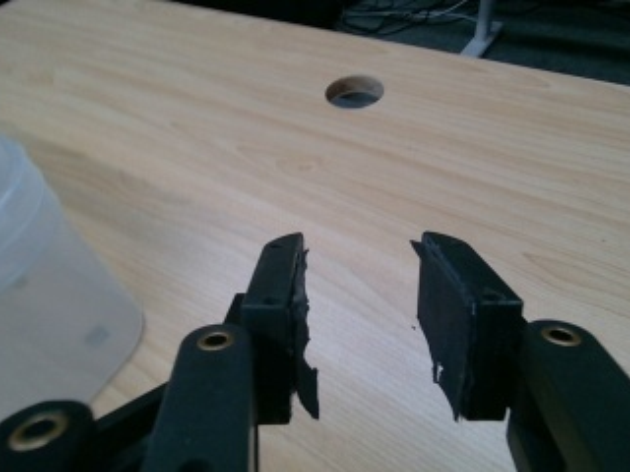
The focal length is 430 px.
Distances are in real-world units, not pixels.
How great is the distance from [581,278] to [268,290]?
0.21m

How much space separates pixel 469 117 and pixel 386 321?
185mm

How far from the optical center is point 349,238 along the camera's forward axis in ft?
0.87

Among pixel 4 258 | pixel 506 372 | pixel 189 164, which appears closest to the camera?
pixel 506 372

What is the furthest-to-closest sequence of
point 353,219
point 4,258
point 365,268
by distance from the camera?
1. point 353,219
2. point 365,268
3. point 4,258

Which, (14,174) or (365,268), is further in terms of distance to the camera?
(365,268)

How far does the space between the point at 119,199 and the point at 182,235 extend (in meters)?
0.07

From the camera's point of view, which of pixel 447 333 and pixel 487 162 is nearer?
pixel 447 333

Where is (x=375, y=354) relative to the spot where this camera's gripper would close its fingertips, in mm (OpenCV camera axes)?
(18, 54, 105)

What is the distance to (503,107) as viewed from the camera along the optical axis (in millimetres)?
326

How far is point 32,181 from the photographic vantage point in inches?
6.50

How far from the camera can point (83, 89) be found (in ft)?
1.39

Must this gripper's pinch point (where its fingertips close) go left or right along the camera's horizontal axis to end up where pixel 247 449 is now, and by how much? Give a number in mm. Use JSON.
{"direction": "left", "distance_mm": 20}

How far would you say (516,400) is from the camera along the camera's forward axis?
7.1 cm

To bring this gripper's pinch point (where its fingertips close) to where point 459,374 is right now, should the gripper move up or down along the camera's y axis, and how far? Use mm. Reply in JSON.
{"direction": "down", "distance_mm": 18}

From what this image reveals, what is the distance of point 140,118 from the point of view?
1.244 feet

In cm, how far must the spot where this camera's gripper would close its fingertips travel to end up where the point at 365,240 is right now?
15.2

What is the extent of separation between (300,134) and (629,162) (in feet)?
0.75

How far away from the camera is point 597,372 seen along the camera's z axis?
58 mm

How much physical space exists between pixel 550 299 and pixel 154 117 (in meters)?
0.34

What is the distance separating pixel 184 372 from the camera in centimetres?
6.1

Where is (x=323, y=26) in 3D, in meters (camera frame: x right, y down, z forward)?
(0.037, -0.855, 1.738)

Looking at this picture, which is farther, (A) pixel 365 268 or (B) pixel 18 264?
(A) pixel 365 268

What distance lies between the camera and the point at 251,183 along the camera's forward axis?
1.011 feet

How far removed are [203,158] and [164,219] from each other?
62mm

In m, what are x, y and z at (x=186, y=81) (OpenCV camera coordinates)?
(-0.122, -0.147, 0.409)

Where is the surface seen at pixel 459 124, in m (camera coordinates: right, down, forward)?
(0.109, -0.084, 0.319)
